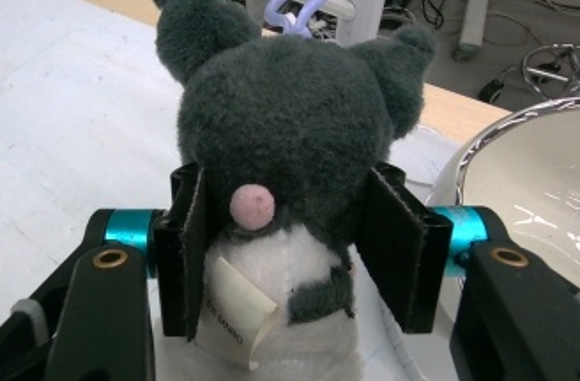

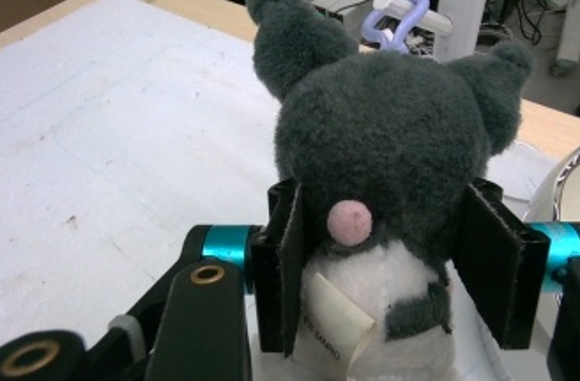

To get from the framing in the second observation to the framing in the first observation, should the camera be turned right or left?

right

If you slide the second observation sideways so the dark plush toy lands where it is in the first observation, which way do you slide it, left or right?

left

